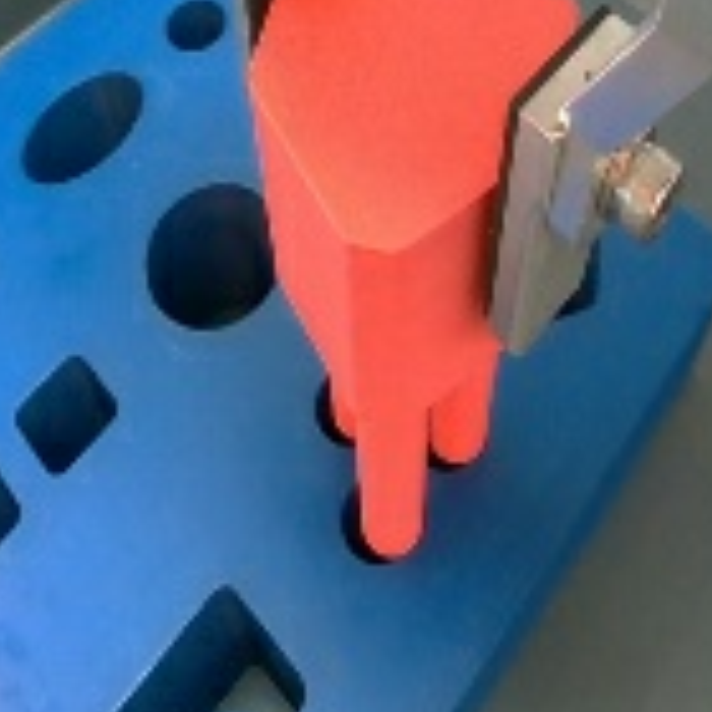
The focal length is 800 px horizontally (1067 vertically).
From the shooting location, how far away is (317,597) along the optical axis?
19.6 cm

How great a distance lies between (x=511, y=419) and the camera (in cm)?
21.4

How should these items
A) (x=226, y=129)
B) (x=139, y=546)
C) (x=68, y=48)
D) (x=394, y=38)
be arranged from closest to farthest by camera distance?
(x=394, y=38), (x=139, y=546), (x=226, y=129), (x=68, y=48)

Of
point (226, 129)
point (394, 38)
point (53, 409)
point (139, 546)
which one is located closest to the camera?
point (394, 38)

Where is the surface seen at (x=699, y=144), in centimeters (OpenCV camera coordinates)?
(13.9, -6.4, 31.8)

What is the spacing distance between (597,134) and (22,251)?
0.641 ft

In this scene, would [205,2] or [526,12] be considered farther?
[205,2]

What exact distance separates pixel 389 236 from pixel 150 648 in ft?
0.379

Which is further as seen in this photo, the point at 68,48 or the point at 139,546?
the point at 68,48

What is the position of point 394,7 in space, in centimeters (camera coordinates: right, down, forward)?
(0.7, -4.6, 13.8)

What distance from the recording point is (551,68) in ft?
0.353

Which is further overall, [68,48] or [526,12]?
[68,48]

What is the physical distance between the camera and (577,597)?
0.244m

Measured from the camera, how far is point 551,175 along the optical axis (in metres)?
0.107

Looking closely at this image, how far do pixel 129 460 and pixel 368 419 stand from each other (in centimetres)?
8.8

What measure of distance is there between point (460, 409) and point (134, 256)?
4.41 inches

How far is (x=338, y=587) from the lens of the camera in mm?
198

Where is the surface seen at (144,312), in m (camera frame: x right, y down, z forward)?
(-0.062, -0.010, 0.234)

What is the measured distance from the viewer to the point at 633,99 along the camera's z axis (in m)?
0.101

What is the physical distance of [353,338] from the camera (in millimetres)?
133

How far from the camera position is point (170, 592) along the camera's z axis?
0.199 metres

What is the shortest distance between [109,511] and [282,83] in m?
0.114

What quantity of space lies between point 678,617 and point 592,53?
0.571 feet
